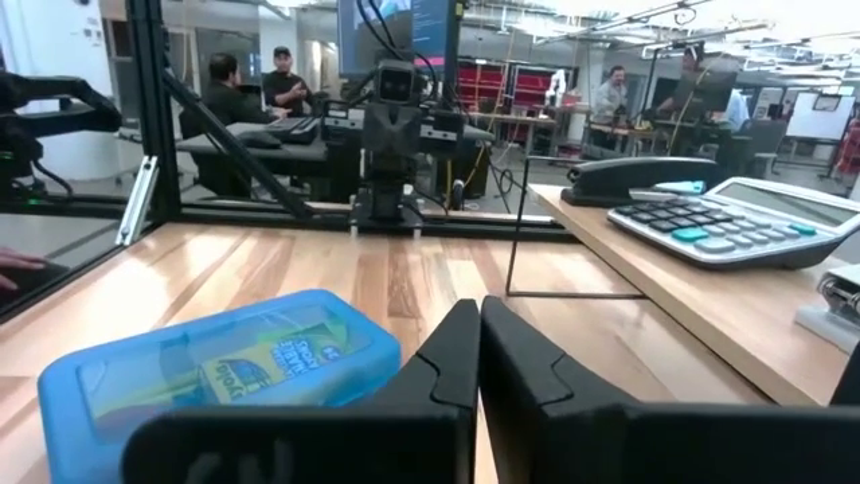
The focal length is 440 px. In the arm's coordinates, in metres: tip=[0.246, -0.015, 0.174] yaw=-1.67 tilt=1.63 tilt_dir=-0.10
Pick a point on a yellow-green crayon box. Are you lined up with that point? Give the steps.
Yellow-green crayon box: at (255, 366)
Where the gripper would land if lowered vertically: below the picture
Gap right in the picture ~ -0.127 m
Gap up in the picture ~ 0.166 m
Picture right, in the arm's axes = (cos(yaw), sin(yaw)) = (cos(-1.67), sin(-1.67)) = (-0.099, -0.995)
Picture up, in the arm's axes = (-sin(yaw), cos(yaw)) = (0.995, -0.099)
Move = gap right * picture right + gap up * picture up = -0.127 * (-0.099, -0.995) + 0.166 * (0.995, -0.099) = (0.178, 0.110) m
Target = tip + move = (0.246, -0.015) + (0.178, 0.110) = (0.424, 0.095) m
Length of the move = sqrt(0.178**2 + 0.110**2) = 0.209 m
Lined up (within 0.02 m)? 0.209 >= 0.02, so no
